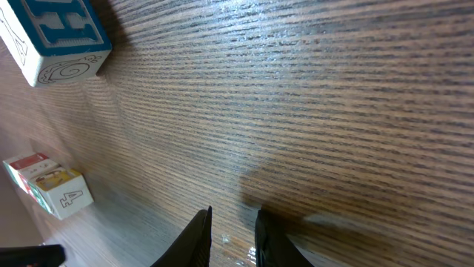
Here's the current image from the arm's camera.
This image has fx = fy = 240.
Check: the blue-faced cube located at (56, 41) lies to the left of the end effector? yes
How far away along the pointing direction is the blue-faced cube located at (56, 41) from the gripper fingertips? approx. 2.9 cm
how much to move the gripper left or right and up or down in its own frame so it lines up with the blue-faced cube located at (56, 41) 7.1 cm to the left, then 6.5 cm up
